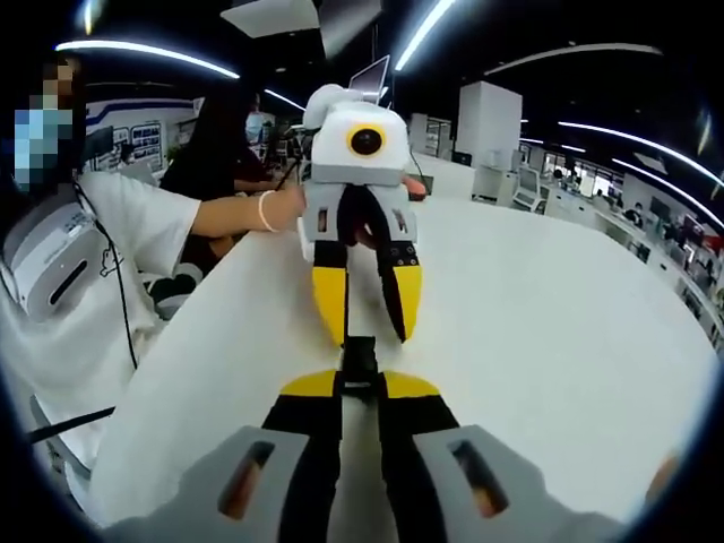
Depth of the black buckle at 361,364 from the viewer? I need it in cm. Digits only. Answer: 13.3
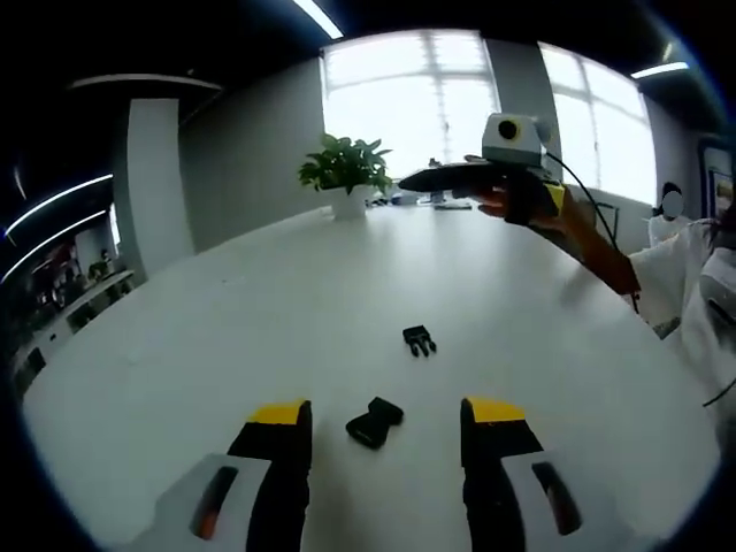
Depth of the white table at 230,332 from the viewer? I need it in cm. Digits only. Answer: 23.7
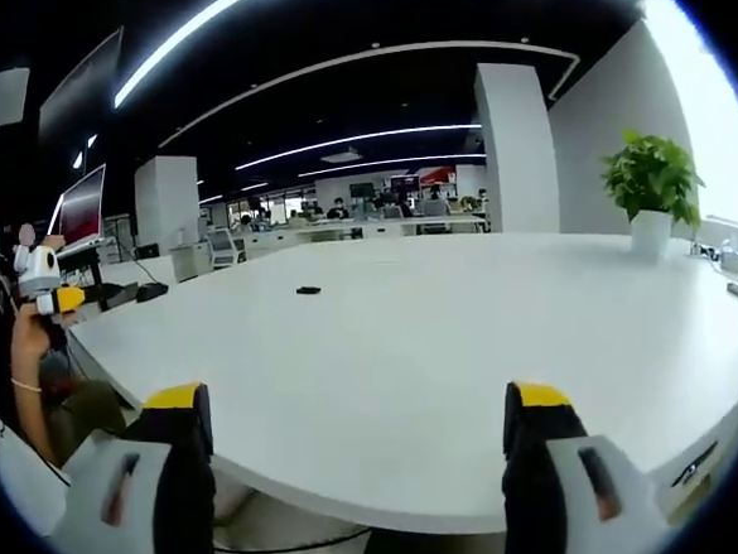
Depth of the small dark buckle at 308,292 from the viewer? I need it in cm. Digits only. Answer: 44.8
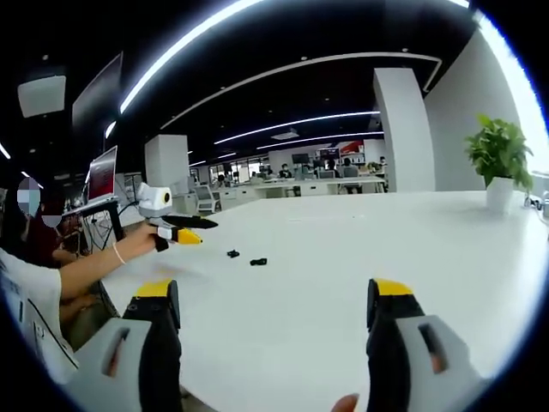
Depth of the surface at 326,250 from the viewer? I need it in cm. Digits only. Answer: 35.9
